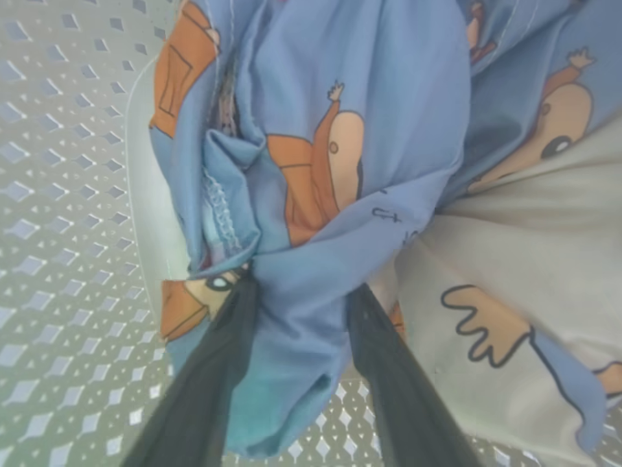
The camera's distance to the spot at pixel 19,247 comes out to 97 mm.
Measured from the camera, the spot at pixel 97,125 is 124 mm away.
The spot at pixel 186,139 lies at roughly 103 mm from the camera.
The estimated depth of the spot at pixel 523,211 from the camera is 109 mm.
